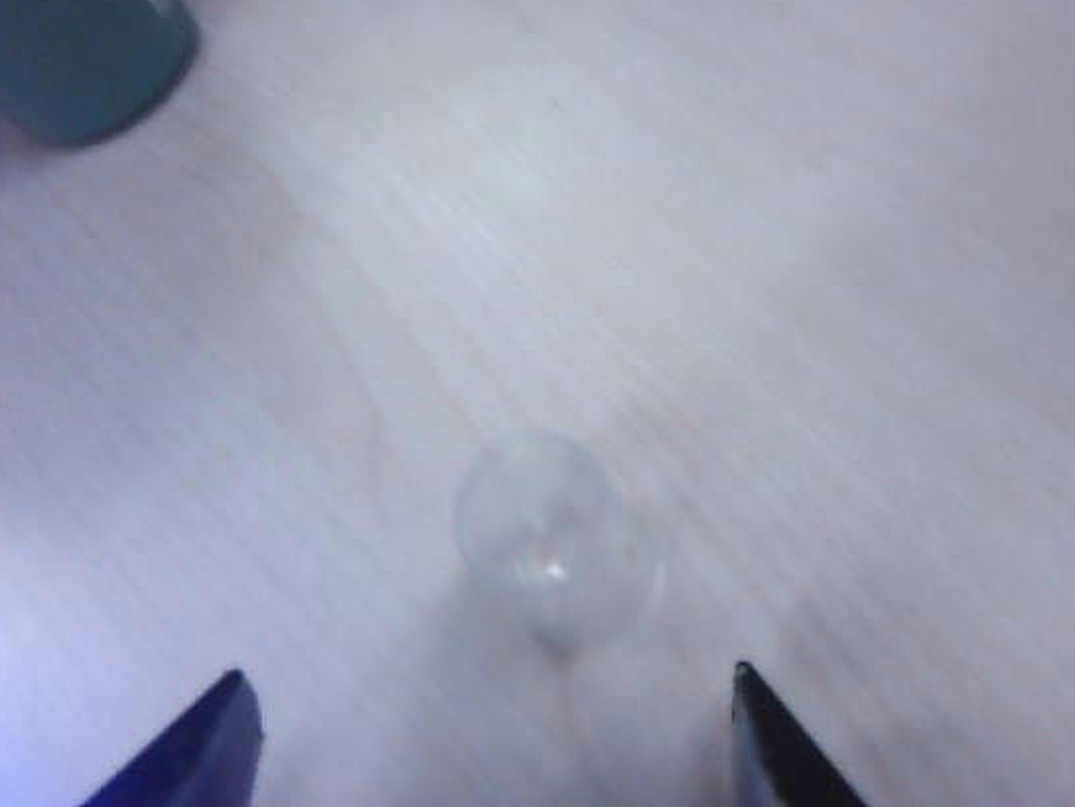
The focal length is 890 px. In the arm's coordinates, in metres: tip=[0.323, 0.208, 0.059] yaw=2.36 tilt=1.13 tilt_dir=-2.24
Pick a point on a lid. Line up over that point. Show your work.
Lid: at (555, 537)
Going straight down, the gripper lands at: (571, 726)
Error right in the picture: about -0.003 m
Error up in the picture: about 0.025 m
Picture right, in the arm's axes = (cos(yaw), sin(yaw)) = (cos(2.36), sin(2.36)) = (-0.710, 0.704)
Picture up, in the arm's axes = (-sin(yaw), cos(yaw)) = (-0.704, -0.710)
Move = error right * picture right + error up * picture up = -0.003 * (-0.710, 0.704) + 0.025 * (-0.704, -0.710) = (-0.015, -0.020) m
New position = tip + move = (0.323, 0.208) + (-0.015, -0.020) = (0.308, 0.188) m
Length of the move = sqrt((-0.015)^2 + (-0.020)^2) = 0.025 m
Already lined up (within 0.02 m)? 0.025 >= 0.02, so no
